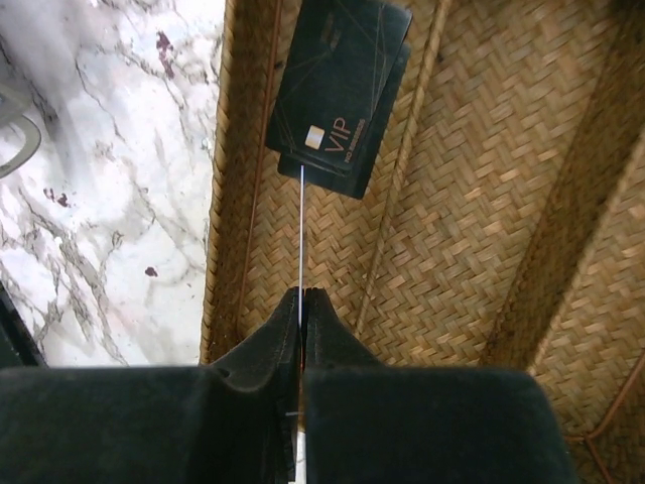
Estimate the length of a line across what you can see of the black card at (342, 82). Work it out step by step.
Real span ~ 5.4 cm
Opposite edges: (286, 65), (381, 94)
Apparent span = sqrt((381 - 286)**2 + (94 - 65)**2) = 99 px
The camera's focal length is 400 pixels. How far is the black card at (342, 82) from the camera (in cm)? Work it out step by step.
Depth = focal length * real span / apparent span = 400 * 5.4 / 99 = 21.8 cm
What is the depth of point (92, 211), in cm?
27.7
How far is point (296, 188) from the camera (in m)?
0.240
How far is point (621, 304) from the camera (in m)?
0.223
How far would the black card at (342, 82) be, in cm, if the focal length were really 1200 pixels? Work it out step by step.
Depth = focal length * real span / apparent span = 1200 * 5.4 / 99 = 65.5 cm
